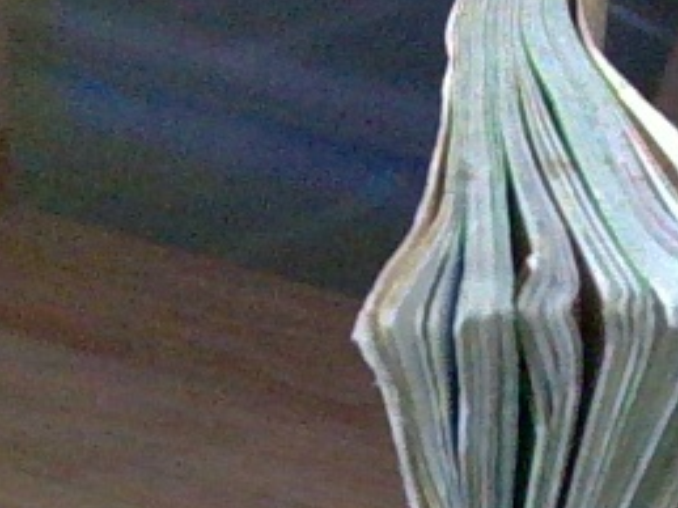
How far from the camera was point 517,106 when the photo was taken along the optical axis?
0.078 m

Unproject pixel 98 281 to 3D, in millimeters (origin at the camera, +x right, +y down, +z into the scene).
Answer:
(-124, 15, 550)

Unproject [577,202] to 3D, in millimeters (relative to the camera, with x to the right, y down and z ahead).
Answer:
(16, -3, 70)

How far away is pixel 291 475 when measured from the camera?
1.464 ft

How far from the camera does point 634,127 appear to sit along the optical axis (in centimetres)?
7.6

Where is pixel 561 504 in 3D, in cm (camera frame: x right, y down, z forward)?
(1.5, 1.6, 6.7)

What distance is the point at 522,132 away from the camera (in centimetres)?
7.6

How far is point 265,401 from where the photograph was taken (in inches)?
19.25

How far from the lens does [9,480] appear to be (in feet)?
1.361

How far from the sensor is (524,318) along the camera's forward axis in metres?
0.064

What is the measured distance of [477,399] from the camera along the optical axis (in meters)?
0.065

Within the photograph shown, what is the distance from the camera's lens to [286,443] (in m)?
0.465
